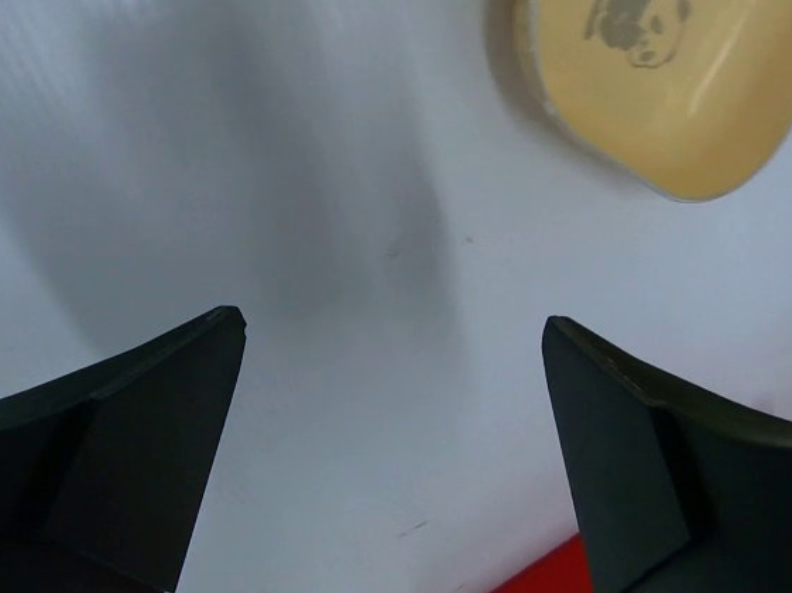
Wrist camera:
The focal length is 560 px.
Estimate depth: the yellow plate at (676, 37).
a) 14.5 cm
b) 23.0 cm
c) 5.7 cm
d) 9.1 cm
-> b
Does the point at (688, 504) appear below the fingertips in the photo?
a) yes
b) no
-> a
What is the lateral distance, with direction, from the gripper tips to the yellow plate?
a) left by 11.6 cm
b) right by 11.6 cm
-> b
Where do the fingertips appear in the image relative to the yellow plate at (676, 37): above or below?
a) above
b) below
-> b
